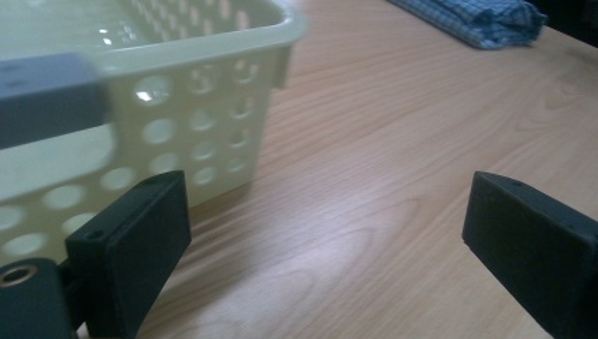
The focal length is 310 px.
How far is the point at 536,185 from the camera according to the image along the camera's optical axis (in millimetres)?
202

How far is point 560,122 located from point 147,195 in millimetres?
335

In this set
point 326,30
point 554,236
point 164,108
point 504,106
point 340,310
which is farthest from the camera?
point 326,30

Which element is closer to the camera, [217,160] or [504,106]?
[217,160]

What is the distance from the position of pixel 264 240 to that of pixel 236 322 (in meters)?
0.037

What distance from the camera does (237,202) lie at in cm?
15.2

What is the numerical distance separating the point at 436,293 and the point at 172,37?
0.203m

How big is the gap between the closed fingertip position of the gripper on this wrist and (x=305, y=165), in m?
0.065

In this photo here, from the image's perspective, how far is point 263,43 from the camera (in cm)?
9.0

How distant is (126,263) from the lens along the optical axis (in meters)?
0.062

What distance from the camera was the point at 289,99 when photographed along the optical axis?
0.220 metres

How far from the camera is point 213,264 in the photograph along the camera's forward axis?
129 millimetres

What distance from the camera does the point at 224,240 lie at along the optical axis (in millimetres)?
137

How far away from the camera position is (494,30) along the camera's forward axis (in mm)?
369

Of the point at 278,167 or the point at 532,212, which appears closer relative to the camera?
the point at 532,212

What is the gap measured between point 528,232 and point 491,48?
0.380 meters

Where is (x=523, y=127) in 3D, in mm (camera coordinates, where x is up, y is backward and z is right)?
(35, -251, 186)

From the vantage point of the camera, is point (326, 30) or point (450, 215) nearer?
point (450, 215)

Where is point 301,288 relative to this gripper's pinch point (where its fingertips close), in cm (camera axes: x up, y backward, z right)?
(-4.2, -1.5, -0.9)

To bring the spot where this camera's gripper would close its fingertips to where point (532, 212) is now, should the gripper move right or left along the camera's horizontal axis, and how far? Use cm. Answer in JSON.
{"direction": "right", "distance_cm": 4.3}

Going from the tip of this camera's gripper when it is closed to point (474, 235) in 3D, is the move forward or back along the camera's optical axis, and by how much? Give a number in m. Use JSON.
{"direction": "back", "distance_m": 0.026}

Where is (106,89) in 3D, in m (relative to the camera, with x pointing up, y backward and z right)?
(0.017, -0.066, -0.042)

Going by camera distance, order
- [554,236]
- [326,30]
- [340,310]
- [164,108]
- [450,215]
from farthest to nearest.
[326,30], [450,215], [340,310], [164,108], [554,236]

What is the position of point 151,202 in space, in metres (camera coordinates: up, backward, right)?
(-0.008, -0.072, -0.035)

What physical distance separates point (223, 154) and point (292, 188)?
50 millimetres

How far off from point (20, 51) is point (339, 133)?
220mm

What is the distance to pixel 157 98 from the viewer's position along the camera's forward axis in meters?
0.087
